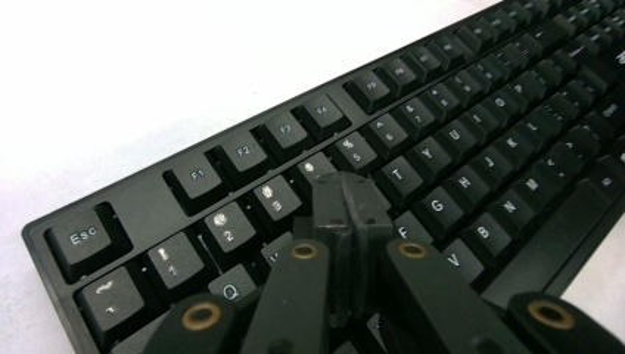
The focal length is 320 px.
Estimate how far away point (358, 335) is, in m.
0.094
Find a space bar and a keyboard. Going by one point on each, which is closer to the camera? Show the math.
Space bar: at (528, 273), depth ≈ 12.2 cm
Keyboard: at (476, 118), depth ≈ 15.0 cm
Compare the depths: 12.2 < 15.0
Closer to the camera: space bar
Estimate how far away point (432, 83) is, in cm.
15.9
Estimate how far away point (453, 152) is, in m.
0.139
